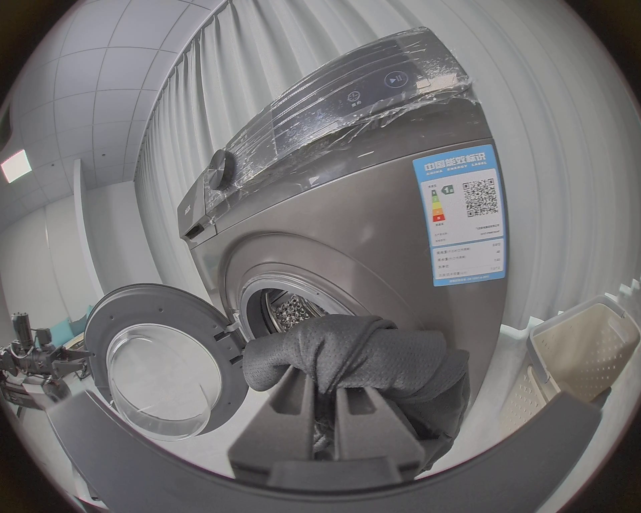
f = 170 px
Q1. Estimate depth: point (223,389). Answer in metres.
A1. 0.346

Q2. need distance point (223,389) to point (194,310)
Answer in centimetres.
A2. 23.3

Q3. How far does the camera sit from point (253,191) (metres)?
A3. 0.203

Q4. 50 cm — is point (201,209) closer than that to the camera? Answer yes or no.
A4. Yes.

